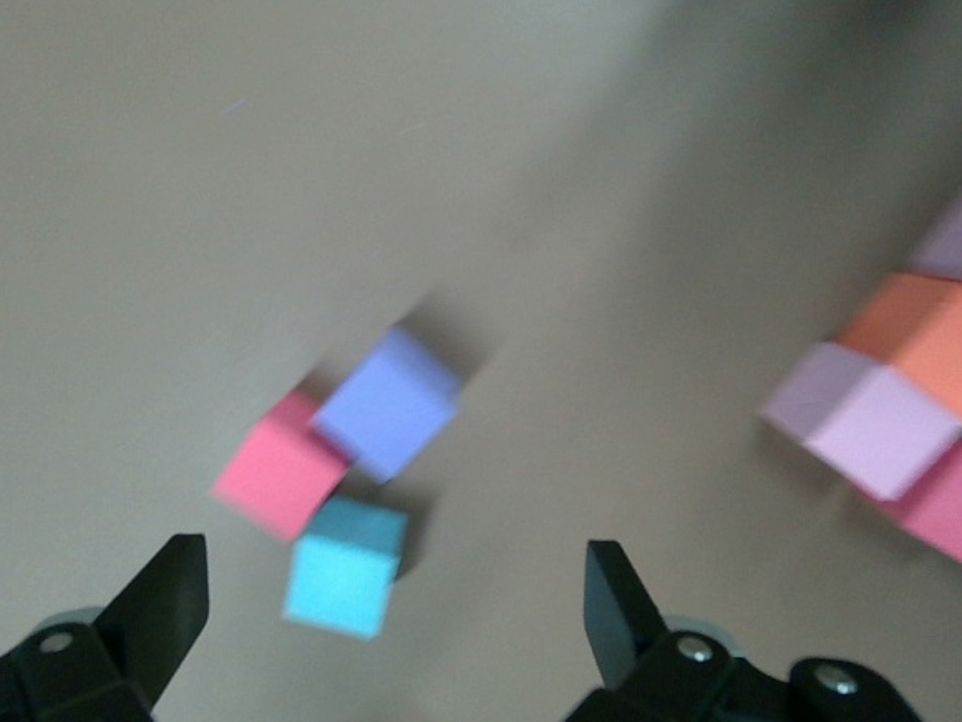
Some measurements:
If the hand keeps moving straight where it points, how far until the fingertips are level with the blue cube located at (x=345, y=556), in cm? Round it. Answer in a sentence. Measured along the approach axis, the fingertips are short of the blue cube located at (x=345, y=556) by 23 cm.
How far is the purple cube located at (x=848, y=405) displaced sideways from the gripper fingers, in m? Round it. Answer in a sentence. The arm's lateral step to align the jaws with the purple cube located at (x=848, y=405) is 0.24 m to the right.
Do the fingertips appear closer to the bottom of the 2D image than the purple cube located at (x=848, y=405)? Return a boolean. True.
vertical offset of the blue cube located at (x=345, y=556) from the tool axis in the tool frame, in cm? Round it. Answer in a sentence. In the tool frame, the vertical correction needed to align with the blue cube located at (x=345, y=556) is 10 cm down.
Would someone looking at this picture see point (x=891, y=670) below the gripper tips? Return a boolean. True.
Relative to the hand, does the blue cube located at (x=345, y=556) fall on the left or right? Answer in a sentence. From the hand's current position, the blue cube located at (x=345, y=556) is to the left.
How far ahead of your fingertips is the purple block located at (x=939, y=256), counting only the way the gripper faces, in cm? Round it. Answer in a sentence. In the pointing direction, the distance still to close between the jaws and the purple block located at (x=939, y=256) is 24 cm.
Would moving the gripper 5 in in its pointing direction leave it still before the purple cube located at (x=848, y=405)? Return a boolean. true
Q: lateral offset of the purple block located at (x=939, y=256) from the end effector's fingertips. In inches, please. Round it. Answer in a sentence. The arm's lateral step to align the jaws with the purple block located at (x=939, y=256) is 13 in to the right.
